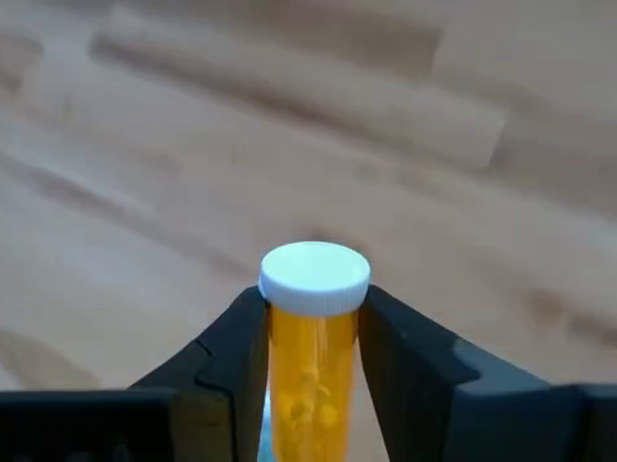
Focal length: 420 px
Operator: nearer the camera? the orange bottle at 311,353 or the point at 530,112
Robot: The nearer one is the orange bottle at 311,353.
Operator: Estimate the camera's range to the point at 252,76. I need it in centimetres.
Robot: The depth is 26.0 centimetres.
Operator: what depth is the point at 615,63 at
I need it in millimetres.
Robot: 231 millimetres, roughly.
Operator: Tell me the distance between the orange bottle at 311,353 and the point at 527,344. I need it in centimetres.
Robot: They're about 15.0 centimetres apart.
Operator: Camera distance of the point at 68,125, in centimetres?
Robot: Around 27.2 centimetres.
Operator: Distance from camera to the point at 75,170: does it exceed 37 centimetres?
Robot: Nope
